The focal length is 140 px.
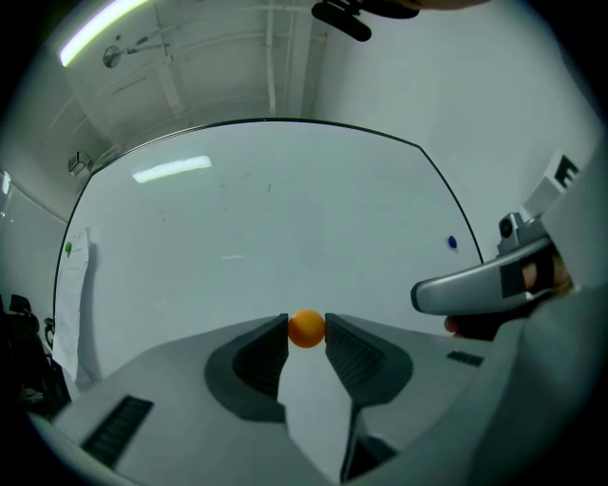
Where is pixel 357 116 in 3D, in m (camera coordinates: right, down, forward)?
(0.369, -0.881, 0.768)

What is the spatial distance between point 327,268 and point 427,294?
11.3 centimetres

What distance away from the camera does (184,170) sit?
19.5cm

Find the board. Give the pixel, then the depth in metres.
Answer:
[266,228], 0.180 metres

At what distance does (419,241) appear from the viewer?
0.217 m

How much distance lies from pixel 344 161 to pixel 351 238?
0.167 meters

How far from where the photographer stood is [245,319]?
0.139 m

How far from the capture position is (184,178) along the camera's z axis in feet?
0.619

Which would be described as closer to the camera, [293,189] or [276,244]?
[276,244]

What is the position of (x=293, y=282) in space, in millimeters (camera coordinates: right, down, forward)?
(-13, 46, 162)

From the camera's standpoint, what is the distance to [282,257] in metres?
0.170

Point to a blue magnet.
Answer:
(453, 242)

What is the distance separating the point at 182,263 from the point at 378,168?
0.384 m

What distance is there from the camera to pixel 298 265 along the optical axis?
170mm

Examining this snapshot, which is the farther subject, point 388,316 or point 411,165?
point 411,165

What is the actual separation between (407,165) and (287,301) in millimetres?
427

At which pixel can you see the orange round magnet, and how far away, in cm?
(306,329), 10.2 cm

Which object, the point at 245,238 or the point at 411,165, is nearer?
the point at 245,238

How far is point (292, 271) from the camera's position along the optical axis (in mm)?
167

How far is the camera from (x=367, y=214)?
21.6 centimetres
